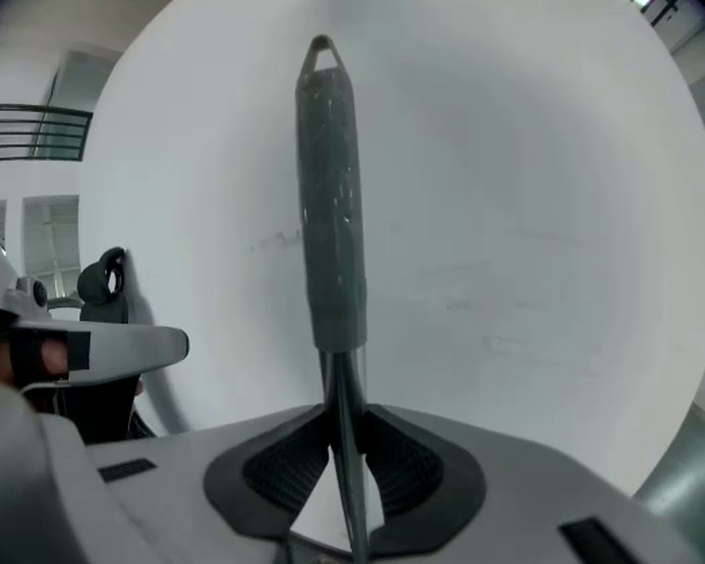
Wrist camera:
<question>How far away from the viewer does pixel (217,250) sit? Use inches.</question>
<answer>11.6 inches</answer>
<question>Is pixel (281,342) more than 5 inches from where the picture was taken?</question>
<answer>yes</answer>
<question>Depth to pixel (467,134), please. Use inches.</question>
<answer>6.7 inches</answer>
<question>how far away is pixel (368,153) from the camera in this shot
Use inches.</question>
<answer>8.1 inches</answer>
